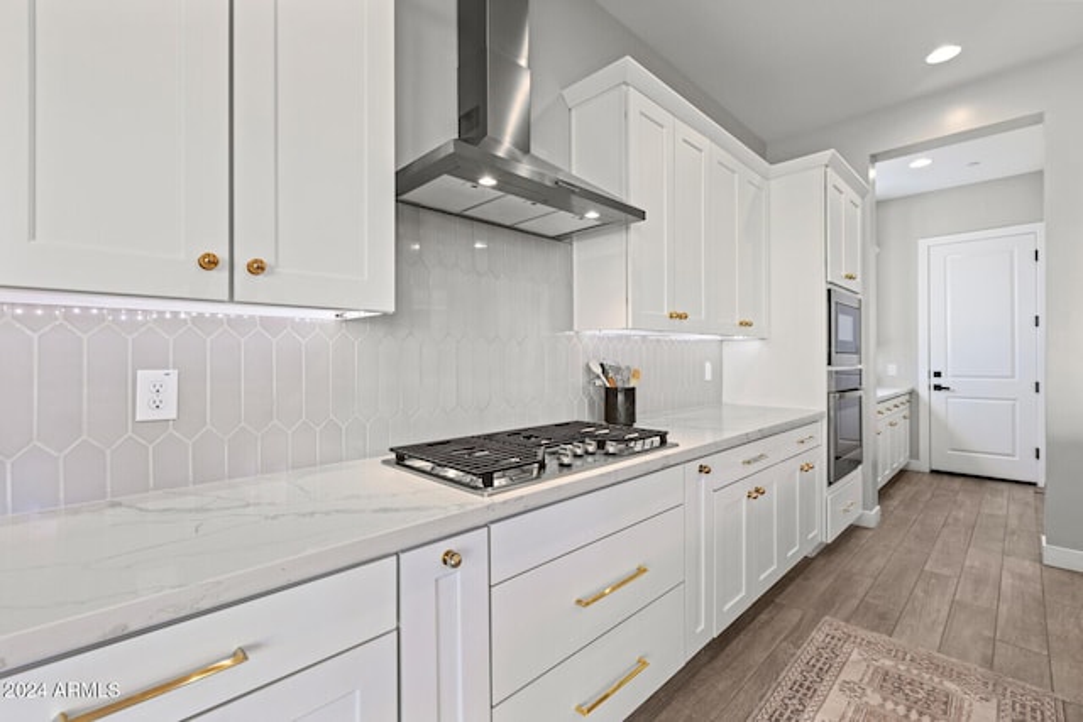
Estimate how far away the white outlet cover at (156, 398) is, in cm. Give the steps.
Edges: (156, 369), (156, 421)
Real span ≈ 12.3 cm
Apparent span = 421 - 369 = 52 px
Focal length ≈ 500 px
Distance = focal length * real span / apparent span = 500 * 12.3 / 52 = 118.3 cm
